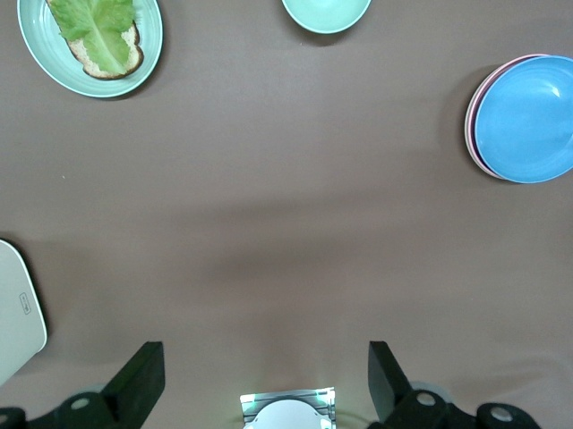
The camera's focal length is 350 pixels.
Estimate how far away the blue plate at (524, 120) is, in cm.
56.9
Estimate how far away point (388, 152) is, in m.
0.592
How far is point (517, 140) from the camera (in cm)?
58.7
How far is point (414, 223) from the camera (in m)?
0.629
